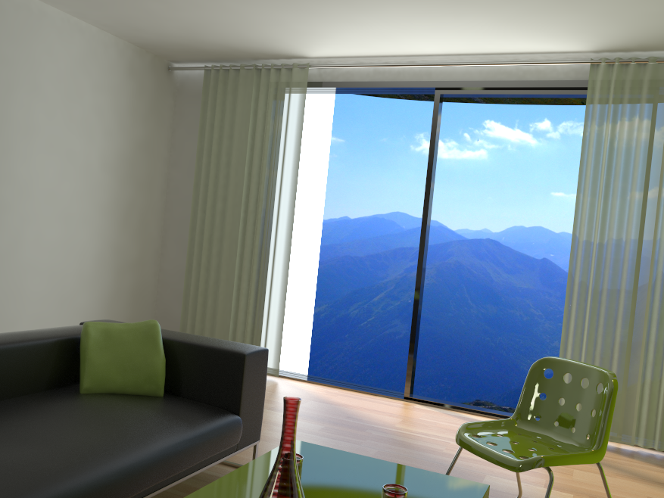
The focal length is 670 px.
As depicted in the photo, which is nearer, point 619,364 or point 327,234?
point 619,364

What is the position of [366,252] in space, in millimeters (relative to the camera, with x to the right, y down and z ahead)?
(590, 58, 11438)

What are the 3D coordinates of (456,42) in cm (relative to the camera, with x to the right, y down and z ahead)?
(87, -143, 470)

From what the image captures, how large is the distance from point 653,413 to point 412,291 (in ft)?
22.9

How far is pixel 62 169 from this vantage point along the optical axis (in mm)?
4921

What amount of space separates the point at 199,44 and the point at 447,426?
3462 millimetres

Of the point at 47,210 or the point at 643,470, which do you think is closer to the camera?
the point at 643,470

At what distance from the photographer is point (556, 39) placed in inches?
175

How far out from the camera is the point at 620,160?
4.57m

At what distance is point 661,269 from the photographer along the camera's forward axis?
446 cm

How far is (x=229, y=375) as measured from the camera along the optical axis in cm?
314

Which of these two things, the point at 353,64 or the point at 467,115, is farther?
the point at 467,115

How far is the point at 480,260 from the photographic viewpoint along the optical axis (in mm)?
11140

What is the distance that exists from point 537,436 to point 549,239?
27.1ft

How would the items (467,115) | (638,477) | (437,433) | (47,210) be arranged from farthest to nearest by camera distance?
(467,115), (47,210), (437,433), (638,477)

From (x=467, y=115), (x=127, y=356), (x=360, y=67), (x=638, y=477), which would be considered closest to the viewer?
(x=127, y=356)

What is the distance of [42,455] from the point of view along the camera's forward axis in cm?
223

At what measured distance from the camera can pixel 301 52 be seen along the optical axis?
17.4 feet

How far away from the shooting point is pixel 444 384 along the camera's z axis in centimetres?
1126

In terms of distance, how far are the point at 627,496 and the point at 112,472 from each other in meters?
2.69

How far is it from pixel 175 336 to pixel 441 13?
8.25 ft

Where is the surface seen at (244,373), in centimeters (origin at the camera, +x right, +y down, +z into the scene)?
(-41, 58, 313)

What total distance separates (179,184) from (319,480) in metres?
4.20
